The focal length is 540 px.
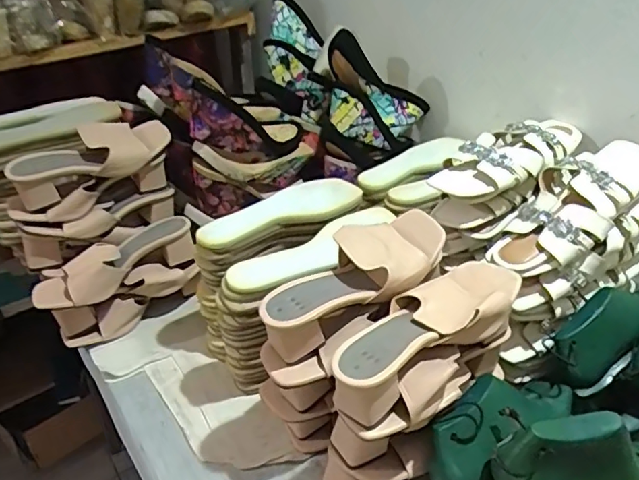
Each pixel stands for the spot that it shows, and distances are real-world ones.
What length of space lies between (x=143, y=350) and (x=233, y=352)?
188 millimetres

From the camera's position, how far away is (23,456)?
138.9 cm

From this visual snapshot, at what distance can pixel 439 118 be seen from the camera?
100.7cm

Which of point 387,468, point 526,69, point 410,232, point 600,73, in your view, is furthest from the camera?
point 526,69

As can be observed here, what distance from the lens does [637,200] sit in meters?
0.651

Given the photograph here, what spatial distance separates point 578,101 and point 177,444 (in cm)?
70.5

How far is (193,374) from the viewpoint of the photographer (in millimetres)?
770

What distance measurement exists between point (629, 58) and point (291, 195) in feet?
1.543

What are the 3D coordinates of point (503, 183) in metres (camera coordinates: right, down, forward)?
(0.233, -0.072, 0.681)

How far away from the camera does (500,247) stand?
65.7cm

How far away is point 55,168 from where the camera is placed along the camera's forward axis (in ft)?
2.386

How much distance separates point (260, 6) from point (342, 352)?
0.971 meters

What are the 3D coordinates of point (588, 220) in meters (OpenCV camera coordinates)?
(0.308, -0.023, 0.614)

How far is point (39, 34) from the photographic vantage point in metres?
0.905

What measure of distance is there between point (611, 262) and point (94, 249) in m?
0.698

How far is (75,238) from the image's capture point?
2.598ft

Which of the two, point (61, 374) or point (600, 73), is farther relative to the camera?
point (61, 374)

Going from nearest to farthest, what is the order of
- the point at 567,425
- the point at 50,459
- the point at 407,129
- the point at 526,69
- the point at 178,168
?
the point at 567,425 < the point at 526,69 < the point at 178,168 < the point at 407,129 < the point at 50,459

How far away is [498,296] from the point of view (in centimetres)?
53.4

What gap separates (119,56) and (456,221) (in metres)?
0.672

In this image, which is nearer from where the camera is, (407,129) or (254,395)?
(254,395)

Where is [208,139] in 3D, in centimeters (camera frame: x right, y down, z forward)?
(-16.5, -14.9, 79.9)
